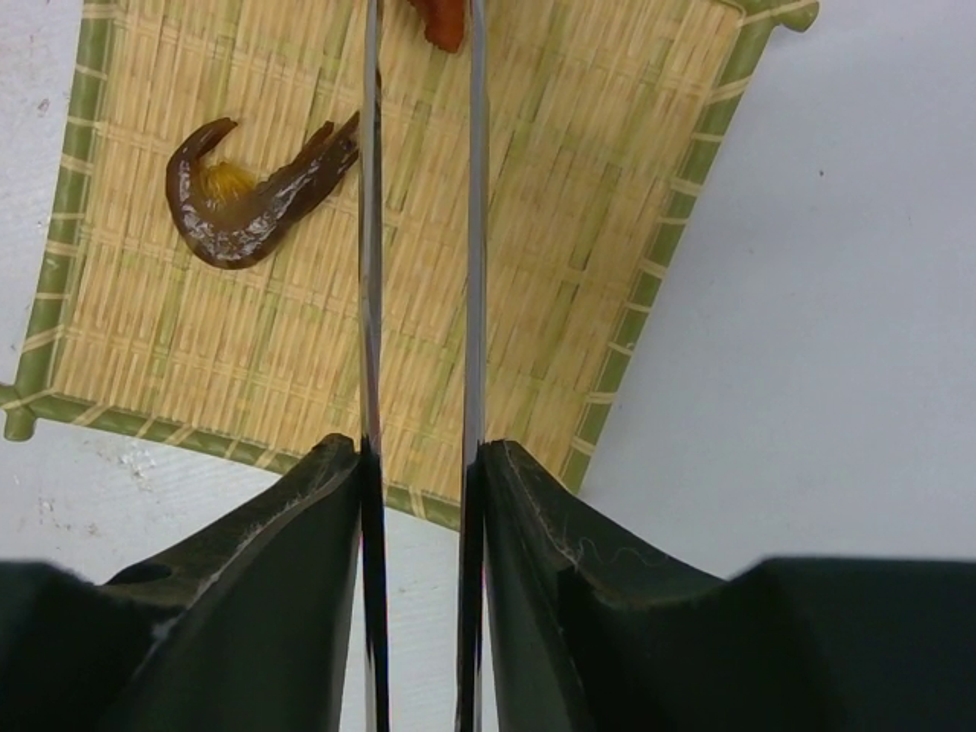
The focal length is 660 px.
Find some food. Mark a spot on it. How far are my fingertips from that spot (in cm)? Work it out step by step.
Where the fingertips would meet: at (419, 446), depth ≈ 14.9 cm
Food: at (234, 214), depth ≈ 22.7 cm
Forward = object depth - fingertip depth = 22.7 - 14.9 = 7.8 cm
Right of the fingertips ≈ -6.5 cm
Down from the fingertips ≈ -7.0 cm
Total distance = √(forward² + right² + down²) = √(7.8² + (-6.5)² + (-7.0)²) = 12.3 cm
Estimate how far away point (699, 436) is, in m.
0.264
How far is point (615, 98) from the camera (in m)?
0.220
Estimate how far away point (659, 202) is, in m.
0.229
